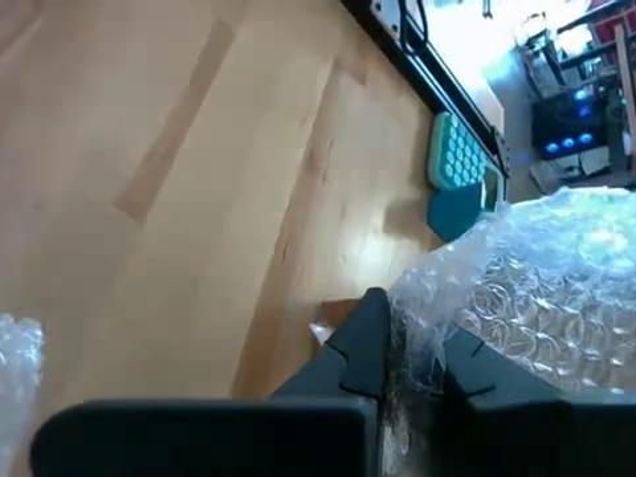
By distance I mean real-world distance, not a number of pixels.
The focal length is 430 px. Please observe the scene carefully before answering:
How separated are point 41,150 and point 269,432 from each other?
0.236 meters

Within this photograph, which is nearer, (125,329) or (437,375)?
(437,375)

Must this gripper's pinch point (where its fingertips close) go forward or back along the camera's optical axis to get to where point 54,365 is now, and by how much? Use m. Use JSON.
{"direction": "forward", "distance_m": 0.102}

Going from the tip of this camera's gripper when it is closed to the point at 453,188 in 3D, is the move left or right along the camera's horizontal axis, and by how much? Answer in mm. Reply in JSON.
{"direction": "right", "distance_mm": 139}

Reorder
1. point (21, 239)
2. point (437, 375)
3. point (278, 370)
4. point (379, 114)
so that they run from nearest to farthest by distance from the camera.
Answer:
point (437, 375)
point (21, 239)
point (278, 370)
point (379, 114)

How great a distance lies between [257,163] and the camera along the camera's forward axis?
31.8 cm

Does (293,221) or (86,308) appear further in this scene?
(293,221)

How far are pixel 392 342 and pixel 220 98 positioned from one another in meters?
0.259

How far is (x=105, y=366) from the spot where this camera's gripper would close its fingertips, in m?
0.178

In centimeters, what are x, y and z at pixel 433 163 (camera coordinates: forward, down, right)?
(49.7, -8.8, 13.8)

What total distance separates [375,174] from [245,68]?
162 mm

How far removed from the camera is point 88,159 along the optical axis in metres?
0.236

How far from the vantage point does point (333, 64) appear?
0.405 m

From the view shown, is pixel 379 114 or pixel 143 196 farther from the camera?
pixel 379 114

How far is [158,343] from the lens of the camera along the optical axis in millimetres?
244

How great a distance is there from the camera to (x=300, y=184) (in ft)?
1.132

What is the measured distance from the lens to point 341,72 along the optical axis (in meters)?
0.412

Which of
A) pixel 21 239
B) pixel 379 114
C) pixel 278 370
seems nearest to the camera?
pixel 21 239

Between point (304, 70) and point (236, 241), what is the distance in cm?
17.3

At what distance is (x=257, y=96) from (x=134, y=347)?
0.197 meters

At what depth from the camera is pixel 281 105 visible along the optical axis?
1.133 ft

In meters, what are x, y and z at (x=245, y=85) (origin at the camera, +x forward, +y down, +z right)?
(0.322, -0.112, -0.052)

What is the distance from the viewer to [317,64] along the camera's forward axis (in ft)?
1.275

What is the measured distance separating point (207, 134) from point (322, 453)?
0.278 m

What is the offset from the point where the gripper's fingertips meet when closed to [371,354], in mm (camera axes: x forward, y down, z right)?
(-38, 0, -12)

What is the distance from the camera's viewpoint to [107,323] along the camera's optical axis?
0.750ft

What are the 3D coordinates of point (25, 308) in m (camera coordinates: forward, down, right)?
(0.206, 0.032, -0.131)
